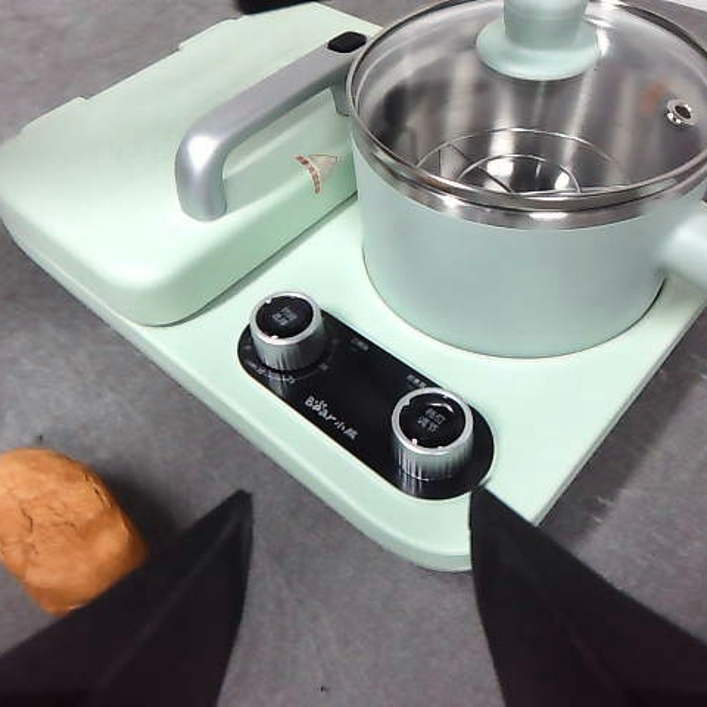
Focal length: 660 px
So in this frame, is the pot at [479, 236] off to the right or the left of the gripper? right
On screen, relative to the knob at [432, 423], is the pot at [479, 236] up or down? up
As pictured, is the knob to the left or the right of the gripper fingers? right
